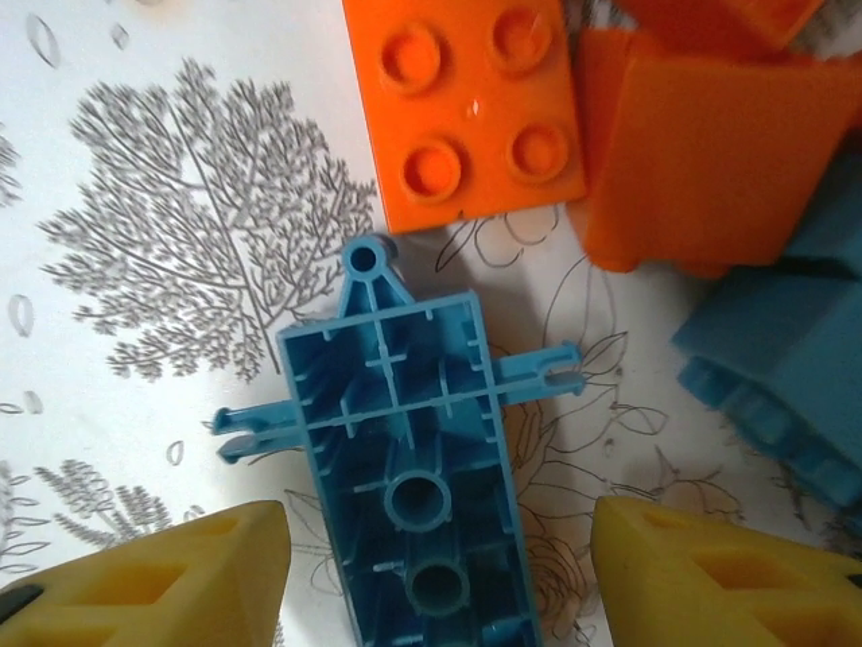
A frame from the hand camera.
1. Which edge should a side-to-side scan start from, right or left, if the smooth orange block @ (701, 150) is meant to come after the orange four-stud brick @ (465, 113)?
left
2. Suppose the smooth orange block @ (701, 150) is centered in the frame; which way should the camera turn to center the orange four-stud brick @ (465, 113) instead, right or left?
left
